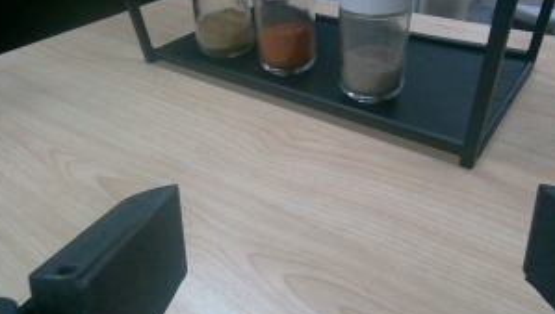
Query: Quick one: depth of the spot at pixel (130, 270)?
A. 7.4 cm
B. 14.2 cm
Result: A
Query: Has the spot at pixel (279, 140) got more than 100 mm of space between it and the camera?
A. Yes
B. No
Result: A
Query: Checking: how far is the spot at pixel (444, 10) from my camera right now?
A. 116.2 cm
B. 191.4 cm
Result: B
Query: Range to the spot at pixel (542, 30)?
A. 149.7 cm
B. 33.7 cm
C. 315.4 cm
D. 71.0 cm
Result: B
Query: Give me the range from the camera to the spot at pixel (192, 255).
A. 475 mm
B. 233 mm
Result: B
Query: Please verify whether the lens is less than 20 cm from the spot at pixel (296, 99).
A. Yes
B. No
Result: B
